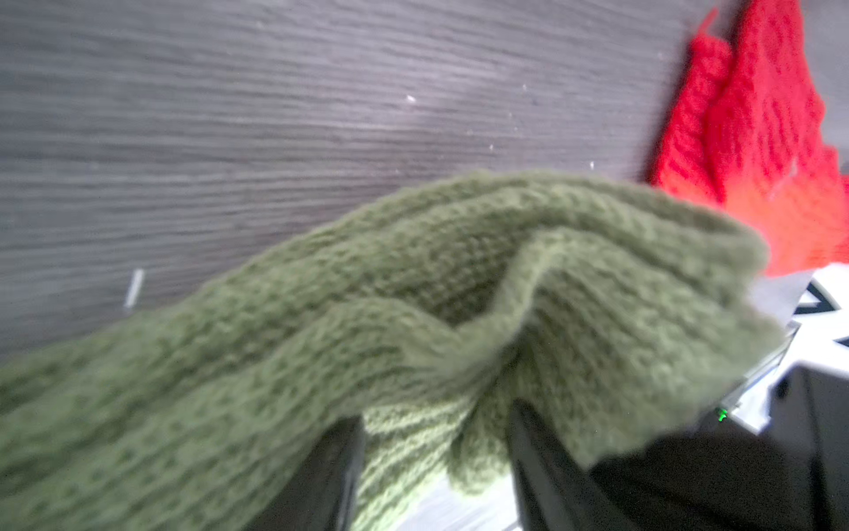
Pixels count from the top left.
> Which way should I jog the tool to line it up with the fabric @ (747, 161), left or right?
Right.
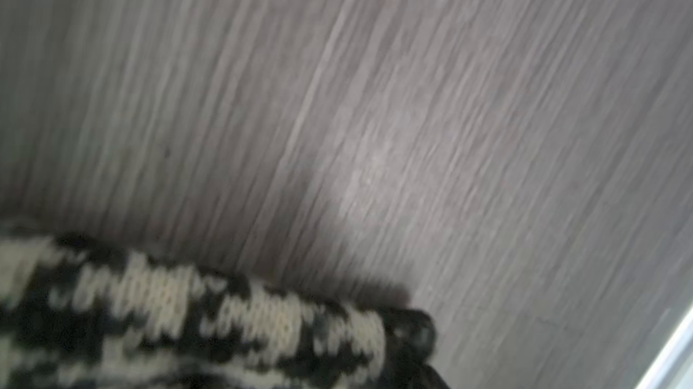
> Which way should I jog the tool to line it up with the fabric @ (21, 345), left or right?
Left.
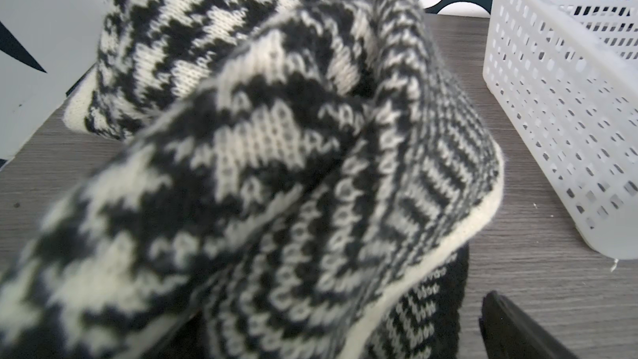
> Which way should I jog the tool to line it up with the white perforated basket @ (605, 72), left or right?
Right.
